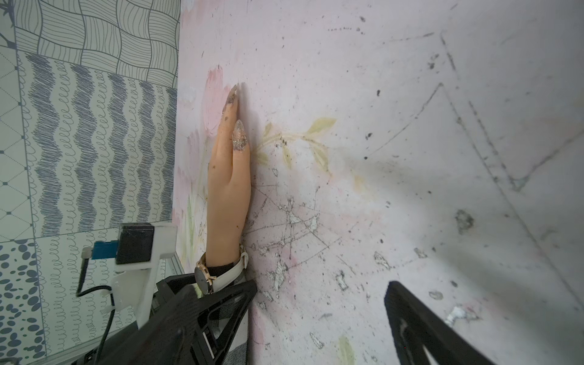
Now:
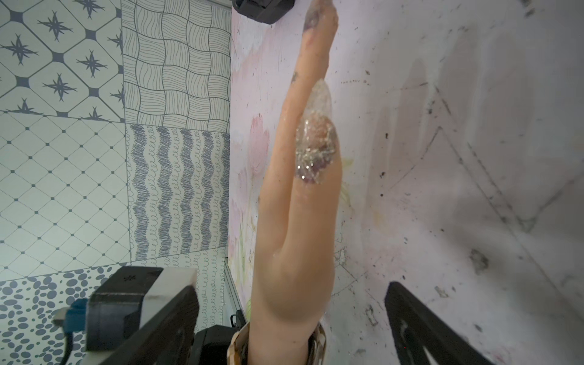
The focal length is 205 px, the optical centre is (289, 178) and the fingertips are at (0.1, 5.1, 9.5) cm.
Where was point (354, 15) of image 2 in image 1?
out of view
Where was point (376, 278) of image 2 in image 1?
[350, 244]
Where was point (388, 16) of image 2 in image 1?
out of view
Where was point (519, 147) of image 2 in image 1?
[523, 106]
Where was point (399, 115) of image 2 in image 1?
[396, 70]
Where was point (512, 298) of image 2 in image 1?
[492, 253]
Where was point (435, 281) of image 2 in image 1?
[415, 242]
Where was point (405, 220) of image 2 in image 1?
[390, 183]
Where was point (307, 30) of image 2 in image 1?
out of view
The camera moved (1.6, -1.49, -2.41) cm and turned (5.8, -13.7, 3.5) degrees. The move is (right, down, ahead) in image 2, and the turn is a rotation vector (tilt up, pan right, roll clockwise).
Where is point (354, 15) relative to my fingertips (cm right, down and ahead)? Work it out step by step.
Same point in image 1: out of view, so can't triangulate
Depth ≈ 16.6 cm
Right of the camera ≈ 5.3 cm
Down from the camera ≈ -12.4 cm
From the fingertips = (right, down, depth) − fingertips = (5.3, -12.4, 16.6) − (0.1, 5.1, 9.5) = (5.2, -17.5, 7.1) cm
Is that point where the fingertips would close? no
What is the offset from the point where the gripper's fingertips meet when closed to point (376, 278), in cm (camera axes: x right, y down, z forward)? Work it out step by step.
Same point in image 1: (350, 244)
Lens distortion: small
Corrected for the turn = (350, 244) rotated by (-5.8, 13.7, -3.5) degrees = (418, 271)
Disparity in x = 418 − 376 = 42 px
Pixels from centre = 418 − 289 = 129 px
Depth = (focal length × move right − pixels from centre × move ahead) / disparity = (205 × 1.6 − 129 × (-2.41)) / 42 = (328 − (-310.89)) / 42 = 638.89 / 42 = 15.2 cm
Right of the camera ≈ 6.5 cm
Down from the camera ≈ 7.0 cm
From the fingertips = (right, down, depth) − fingertips = (6.5, 7.0, 15.2) − (0.1, 5.1, 9.5) = (6.4, 1.9, 5.7) cm
Is that point where the fingertips would close? no
